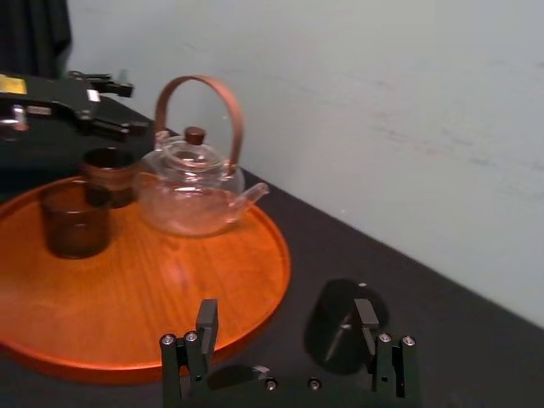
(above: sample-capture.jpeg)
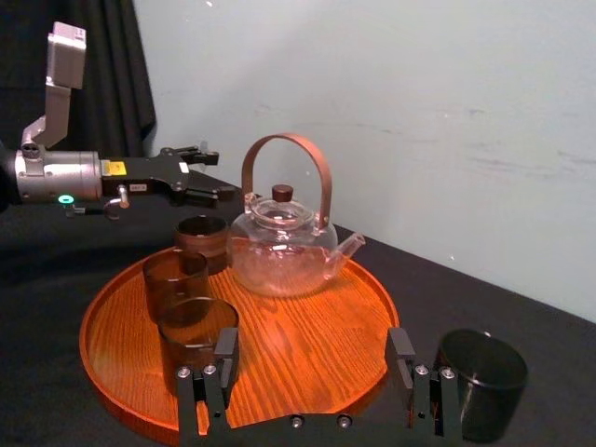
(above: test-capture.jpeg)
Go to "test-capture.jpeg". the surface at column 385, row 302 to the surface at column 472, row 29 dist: 36 cm
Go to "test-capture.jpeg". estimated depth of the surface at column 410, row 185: 58 cm
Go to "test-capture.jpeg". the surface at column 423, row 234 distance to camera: 59 cm
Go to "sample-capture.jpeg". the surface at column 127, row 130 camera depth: 40 cm
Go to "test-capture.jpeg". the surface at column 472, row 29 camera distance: 46 cm
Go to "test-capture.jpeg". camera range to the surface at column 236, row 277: 46 cm
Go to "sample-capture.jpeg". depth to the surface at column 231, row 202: 42 cm
